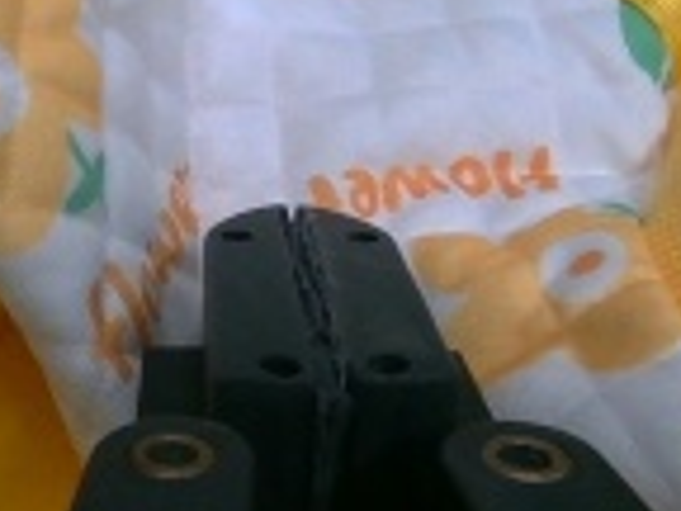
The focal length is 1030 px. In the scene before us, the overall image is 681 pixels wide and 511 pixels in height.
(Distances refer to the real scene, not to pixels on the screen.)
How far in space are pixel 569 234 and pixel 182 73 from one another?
0.148 ft

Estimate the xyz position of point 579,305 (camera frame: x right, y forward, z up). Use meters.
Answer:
(0.022, 0.101, -0.005)

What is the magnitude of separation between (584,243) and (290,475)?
0.042m

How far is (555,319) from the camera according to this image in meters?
0.101

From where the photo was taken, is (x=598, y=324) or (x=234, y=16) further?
(x=234, y=16)

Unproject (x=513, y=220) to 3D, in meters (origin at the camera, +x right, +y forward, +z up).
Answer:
(0.018, 0.111, 0.004)

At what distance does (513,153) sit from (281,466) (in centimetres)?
5.2

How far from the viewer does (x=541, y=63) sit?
12.3cm

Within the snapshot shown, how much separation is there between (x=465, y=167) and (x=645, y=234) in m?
0.019

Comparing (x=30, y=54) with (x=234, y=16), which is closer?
(x=30, y=54)

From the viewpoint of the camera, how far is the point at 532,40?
4.95 inches

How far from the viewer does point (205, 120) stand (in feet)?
0.372

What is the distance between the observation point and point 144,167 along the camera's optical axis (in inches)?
3.90

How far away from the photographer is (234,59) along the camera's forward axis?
0.120m

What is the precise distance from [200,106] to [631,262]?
4.8 cm

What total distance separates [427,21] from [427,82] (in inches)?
0.48

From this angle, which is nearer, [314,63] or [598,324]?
[598,324]

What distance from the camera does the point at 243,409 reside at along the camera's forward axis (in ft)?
0.251

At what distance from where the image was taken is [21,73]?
8.7cm

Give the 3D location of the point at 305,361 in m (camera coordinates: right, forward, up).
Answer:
(-0.003, 0.079, -0.008)

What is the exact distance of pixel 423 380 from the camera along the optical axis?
0.078 m
